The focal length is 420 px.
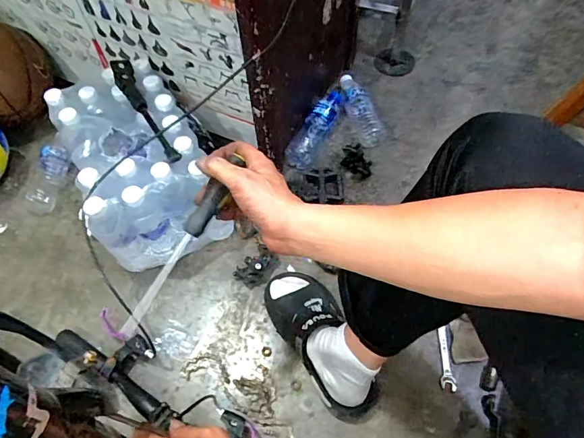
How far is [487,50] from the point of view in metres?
1.151

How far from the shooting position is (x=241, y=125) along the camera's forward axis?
931 mm

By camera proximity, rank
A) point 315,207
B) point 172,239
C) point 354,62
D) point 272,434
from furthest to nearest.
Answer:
point 354,62 > point 172,239 > point 272,434 > point 315,207

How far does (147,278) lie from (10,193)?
1.370ft

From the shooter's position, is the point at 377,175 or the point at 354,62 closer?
the point at 377,175

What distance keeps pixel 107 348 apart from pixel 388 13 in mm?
997

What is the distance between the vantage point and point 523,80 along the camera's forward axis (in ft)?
3.555

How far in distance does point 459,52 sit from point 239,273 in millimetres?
868

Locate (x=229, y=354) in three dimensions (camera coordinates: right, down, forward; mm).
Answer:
(-115, 251, 766)

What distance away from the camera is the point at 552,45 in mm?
1147

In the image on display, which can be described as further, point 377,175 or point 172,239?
point 377,175

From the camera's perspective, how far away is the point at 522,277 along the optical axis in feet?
0.950

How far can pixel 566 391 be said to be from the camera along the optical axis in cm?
34.1

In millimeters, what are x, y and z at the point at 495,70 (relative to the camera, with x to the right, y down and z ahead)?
(547, -399, 1113)

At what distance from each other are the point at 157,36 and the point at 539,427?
843 millimetres

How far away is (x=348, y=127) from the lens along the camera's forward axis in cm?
102.6

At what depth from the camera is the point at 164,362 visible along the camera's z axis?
2.471 ft

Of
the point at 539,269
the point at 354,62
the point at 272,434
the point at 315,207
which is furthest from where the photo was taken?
the point at 354,62

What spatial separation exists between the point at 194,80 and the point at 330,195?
37.4 centimetres

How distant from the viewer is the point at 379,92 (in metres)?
1.081

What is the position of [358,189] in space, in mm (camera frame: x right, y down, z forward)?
(151, -67, 943)

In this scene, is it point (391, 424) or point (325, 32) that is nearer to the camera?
point (391, 424)

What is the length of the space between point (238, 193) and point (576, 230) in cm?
28.6
